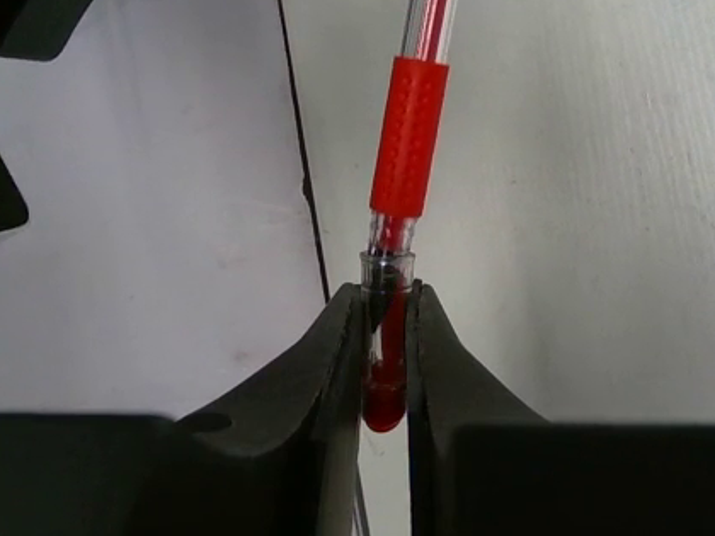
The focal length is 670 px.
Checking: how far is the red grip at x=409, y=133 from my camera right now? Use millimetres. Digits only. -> 120
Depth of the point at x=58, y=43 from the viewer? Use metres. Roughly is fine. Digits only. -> 0.15
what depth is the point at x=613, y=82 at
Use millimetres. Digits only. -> 307
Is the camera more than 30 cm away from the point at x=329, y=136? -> Yes
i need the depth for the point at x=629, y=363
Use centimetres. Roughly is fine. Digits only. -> 32
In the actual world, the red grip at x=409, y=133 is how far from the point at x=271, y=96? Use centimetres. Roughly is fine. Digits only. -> 33
